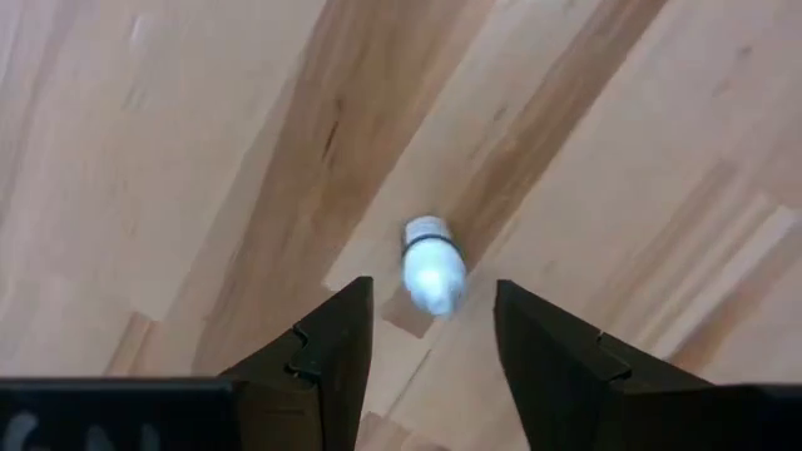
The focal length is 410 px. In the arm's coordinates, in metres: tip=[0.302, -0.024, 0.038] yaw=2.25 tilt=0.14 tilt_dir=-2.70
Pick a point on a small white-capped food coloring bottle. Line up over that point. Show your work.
Small white-capped food coloring bottle: at (432, 264)
Spot straight below the gripper: (441, 300)
Offset right in the picture ~ -0.002 m
Offset up in the picture ~ 0.010 m
Picture right, in the arm's axes = (cos(yaw), sin(yaw)) = (cos(2.25), sin(2.25)) = (-0.628, 0.778)
Picture up, in the arm's axes = (-sin(yaw), cos(yaw)) = (-0.778, -0.628)
Move = offset right * picture right + offset up * picture up = -0.002 * (-0.628, 0.778) + 0.010 * (-0.778, -0.628) = (-0.007, -0.008) m
New position = tip + move = (0.302, -0.024) + (-0.007, -0.008) = (0.295, -0.032) m
Length of the move = sqrt((-0.007)**2 + (-0.008)**2) = 0.011 m
Lined up before moving (within 0.02 m)? 0.011 < 0.02, so yes
